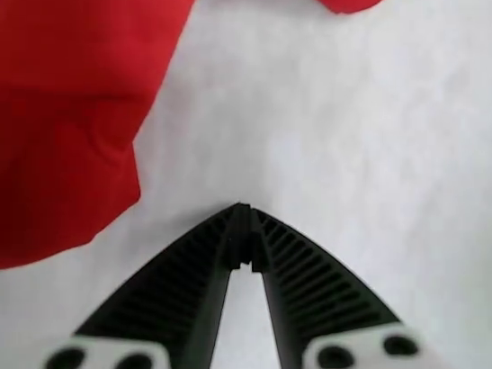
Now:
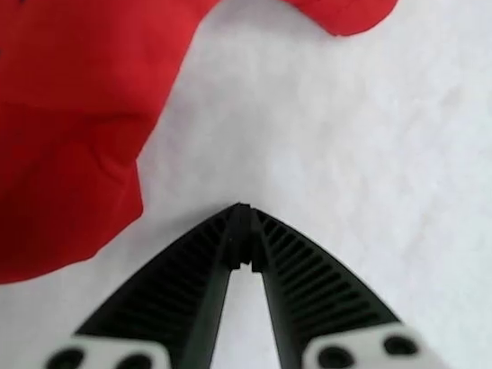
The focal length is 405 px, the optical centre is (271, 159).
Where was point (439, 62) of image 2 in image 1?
[443, 44]
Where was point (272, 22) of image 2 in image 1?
[272, 1]
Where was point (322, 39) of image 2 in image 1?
[323, 17]
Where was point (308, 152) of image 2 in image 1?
[309, 136]
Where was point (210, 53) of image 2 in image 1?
[207, 32]
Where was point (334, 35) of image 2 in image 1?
[335, 13]
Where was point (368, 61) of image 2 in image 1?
[371, 42]
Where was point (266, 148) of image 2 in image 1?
[265, 131]
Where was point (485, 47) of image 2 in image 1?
[489, 29]
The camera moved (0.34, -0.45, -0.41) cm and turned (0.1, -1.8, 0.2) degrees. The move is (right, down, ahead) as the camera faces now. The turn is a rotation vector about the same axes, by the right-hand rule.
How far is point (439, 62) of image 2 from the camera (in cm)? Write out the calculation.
Same point in image 1: (443, 44)
Lens distortion: small
Without the rotation = (443, 44) rotated by (-0.1, 1.8, -0.2) degrees = (458, 43)
Parallax in x = 458 - 439 = 19 px
Pixels from centre = 458 - 271 = 187 px
Depth = (focal length · move right - pixels from centre · move ahead) / parallax = (405 · 0.34 - 187 · (-0.41)) / 19 = (137.7 - (-76.67)) / 19 = 214.37 / 19 = 11.3 cm
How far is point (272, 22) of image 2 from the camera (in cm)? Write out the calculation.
Same point in image 1: (272, 1)
Lens distortion: small
Without the rotation = (272, 1) rotated by (-0.1, 1.8, -0.2) degrees = (284, 2)
Parallax in y = 2 - 22 = -20 px
Pixels from centre = 2 - 159 = -157 px
Depth = (focal length · move down - pixels from centre · move ahead) / parallax = (405 · (-0.45) - (-157) · (-0.41)) / (-20) = (-182.25 - 64.37) / (-20) = -246.62 / (-20) = 12.3 cm
